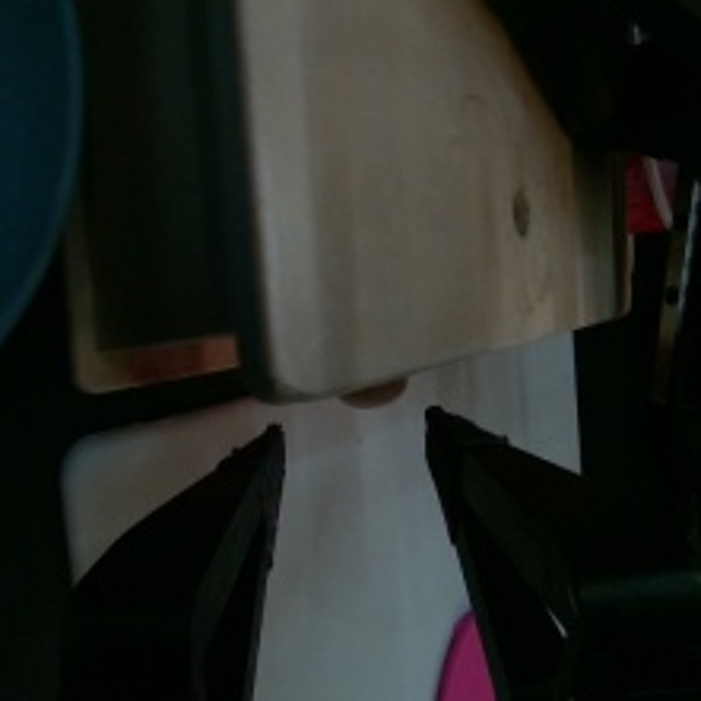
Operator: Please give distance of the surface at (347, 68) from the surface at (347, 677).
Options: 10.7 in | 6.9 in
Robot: 6.9 in
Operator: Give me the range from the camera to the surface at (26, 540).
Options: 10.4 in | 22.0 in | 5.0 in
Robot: 5.0 in
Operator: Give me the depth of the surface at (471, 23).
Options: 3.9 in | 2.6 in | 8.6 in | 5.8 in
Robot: 3.9 in
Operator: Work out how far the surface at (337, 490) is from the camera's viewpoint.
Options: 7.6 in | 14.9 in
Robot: 7.6 in
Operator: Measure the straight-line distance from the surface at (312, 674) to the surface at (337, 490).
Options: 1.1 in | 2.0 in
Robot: 2.0 in
